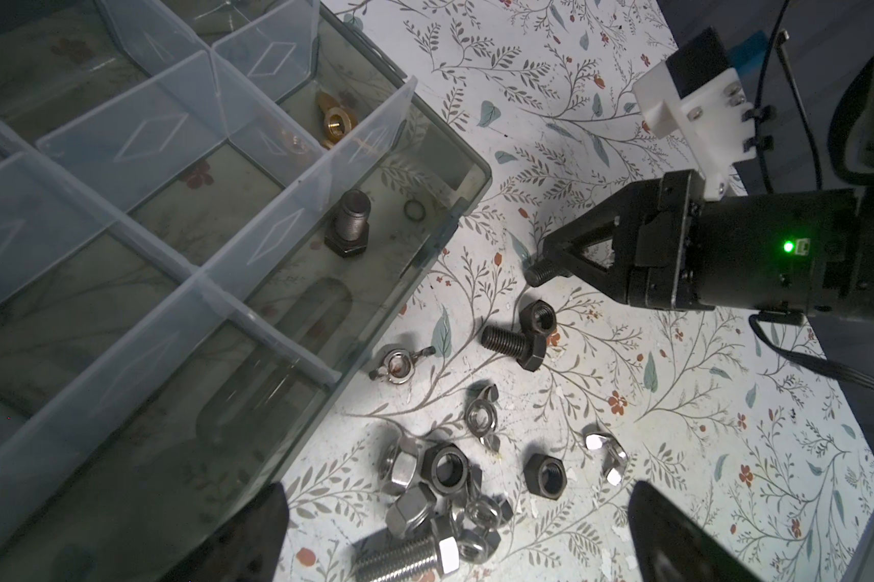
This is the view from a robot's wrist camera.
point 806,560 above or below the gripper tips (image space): below
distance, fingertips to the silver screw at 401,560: 10.0 cm
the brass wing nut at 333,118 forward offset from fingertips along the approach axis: 18.0 cm
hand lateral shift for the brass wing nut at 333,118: left 7.7 cm
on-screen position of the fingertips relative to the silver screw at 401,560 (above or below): above
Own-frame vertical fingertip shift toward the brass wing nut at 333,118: up
